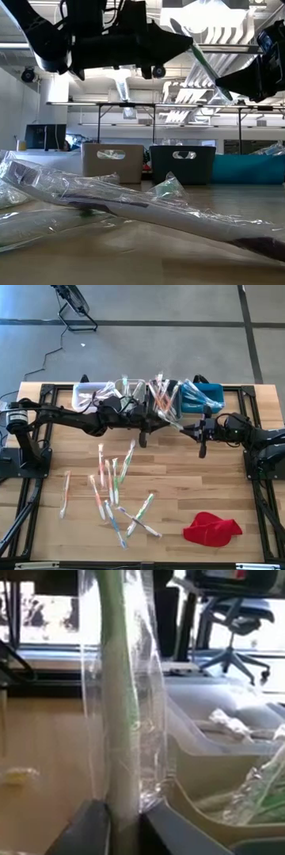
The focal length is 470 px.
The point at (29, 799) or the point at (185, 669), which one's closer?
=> point at (29, 799)
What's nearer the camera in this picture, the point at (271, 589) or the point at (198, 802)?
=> point at (271, 589)
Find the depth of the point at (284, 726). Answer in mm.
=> 469
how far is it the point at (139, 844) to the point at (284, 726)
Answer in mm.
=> 401
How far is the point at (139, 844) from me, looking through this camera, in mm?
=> 92
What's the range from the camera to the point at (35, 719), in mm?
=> 588
